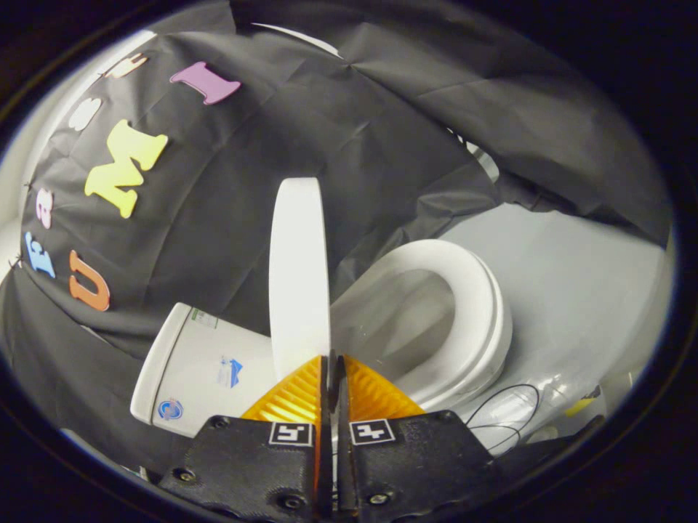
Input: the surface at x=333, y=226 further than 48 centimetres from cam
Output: Yes.
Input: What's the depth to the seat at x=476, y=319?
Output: 25.4 centimetres.
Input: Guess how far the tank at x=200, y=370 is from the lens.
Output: 33.7 centimetres.
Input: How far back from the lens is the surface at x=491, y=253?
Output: 74.7 centimetres.
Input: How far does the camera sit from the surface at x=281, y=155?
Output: 84.5 centimetres.
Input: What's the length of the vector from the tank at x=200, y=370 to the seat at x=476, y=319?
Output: 48.2 centimetres.
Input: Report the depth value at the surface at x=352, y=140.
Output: 87.6 centimetres.
